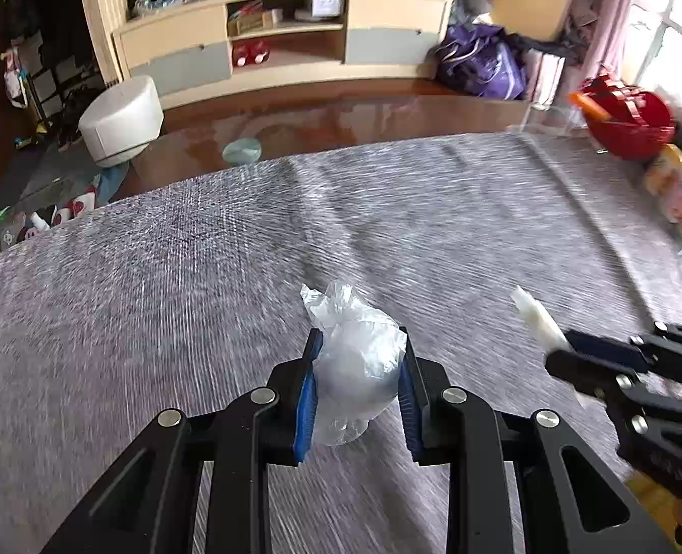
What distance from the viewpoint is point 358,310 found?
0.344 feet

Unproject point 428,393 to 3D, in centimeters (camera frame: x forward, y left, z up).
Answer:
(7.9, -2.4, -3.2)

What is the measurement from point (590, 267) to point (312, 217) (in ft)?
0.901

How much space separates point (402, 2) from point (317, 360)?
1471 millimetres

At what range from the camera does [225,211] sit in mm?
255

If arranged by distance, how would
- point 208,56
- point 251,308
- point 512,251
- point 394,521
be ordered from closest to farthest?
point 394,521 < point 251,308 < point 512,251 < point 208,56

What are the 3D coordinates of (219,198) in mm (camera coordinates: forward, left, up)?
(264, 112, 70)

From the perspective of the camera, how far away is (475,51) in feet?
3.652

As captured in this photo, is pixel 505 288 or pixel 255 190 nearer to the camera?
pixel 505 288

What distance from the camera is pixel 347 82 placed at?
1.223 meters

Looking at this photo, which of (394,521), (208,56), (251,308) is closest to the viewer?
(394,521)

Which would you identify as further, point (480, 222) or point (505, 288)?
point (480, 222)

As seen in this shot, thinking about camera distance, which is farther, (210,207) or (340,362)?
(210,207)

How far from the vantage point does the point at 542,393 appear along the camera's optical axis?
0.584 ft

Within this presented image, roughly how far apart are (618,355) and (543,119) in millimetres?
463

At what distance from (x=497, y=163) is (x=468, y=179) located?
0.197 ft

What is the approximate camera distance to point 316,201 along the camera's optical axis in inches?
10.35

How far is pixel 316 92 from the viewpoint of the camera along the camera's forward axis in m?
1.166

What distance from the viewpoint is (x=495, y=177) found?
295 millimetres

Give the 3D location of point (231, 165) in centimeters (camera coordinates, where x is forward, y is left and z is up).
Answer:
(29.9, 11.6, 11.5)

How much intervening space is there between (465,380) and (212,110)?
1.328m

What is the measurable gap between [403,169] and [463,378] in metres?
0.205

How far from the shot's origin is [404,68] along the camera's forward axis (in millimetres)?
1224
